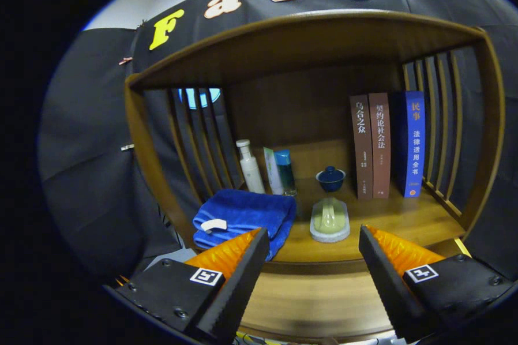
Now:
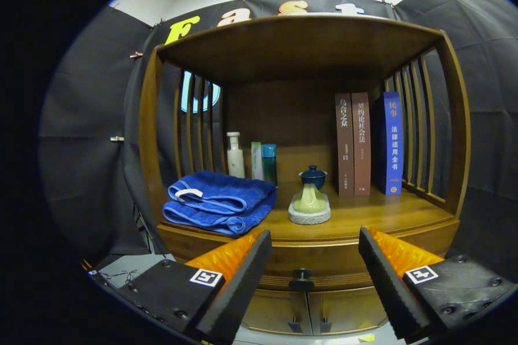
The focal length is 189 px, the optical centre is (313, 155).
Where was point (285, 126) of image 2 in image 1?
[298, 122]
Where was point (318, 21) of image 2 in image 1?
[324, 22]
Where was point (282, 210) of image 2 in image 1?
[303, 223]
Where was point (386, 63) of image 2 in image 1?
[407, 52]
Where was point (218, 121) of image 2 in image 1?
[226, 124]
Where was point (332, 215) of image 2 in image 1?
[351, 229]
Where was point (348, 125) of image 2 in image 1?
[365, 131]
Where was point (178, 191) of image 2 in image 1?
[203, 223]
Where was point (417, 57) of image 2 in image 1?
[446, 52]
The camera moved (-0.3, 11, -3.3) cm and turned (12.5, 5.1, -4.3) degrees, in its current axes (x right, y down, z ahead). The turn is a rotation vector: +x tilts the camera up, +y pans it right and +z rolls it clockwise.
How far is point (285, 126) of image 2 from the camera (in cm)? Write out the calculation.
In image 1: (298, 122)
Lens distortion: too large to triangulate
Depth ~ 57.6 cm
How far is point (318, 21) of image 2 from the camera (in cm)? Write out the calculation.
In image 1: (324, 22)
Lens distortion: too large to triangulate
Depth ~ 22.6 cm
